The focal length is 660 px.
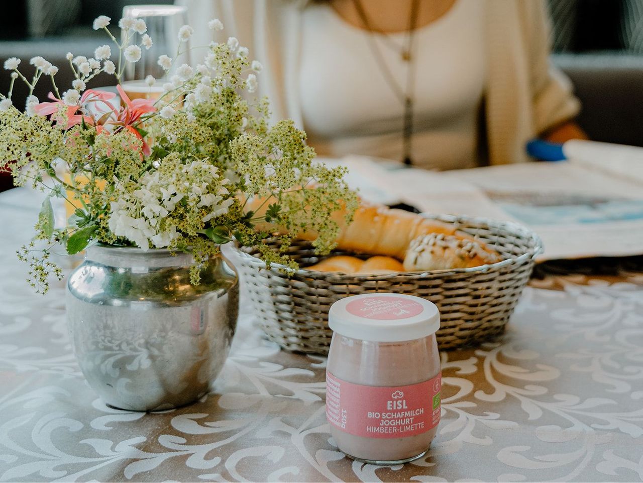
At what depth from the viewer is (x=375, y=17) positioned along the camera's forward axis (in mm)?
1402

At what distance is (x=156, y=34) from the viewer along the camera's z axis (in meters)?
0.77

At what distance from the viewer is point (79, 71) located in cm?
46

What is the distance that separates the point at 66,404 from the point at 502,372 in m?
0.35

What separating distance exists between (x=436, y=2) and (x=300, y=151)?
42.4 inches

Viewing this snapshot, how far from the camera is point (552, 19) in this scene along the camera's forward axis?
2.03 meters

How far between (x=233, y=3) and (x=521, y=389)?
1.19m

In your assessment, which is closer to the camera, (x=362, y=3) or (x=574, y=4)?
(x=362, y=3)

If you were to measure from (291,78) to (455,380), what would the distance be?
1.03m

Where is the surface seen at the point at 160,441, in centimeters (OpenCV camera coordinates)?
(-11, 14, 45)

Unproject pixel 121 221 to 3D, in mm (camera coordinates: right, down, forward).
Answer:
(-127, -13, 416)

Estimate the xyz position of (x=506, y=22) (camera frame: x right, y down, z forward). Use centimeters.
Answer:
(42, -49, 149)

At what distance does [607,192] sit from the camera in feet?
3.27

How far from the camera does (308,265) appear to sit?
0.67 metres

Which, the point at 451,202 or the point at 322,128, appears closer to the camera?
the point at 451,202

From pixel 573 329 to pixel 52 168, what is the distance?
0.49 meters

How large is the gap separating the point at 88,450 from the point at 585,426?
345mm

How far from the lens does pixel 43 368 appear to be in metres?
0.56

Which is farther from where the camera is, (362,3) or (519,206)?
(362,3)

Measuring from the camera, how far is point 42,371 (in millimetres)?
557

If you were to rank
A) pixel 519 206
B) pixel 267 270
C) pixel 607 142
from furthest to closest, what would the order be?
1. pixel 607 142
2. pixel 519 206
3. pixel 267 270

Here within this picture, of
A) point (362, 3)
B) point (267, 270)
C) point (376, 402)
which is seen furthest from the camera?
point (362, 3)

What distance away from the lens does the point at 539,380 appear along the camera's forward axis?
0.54 meters
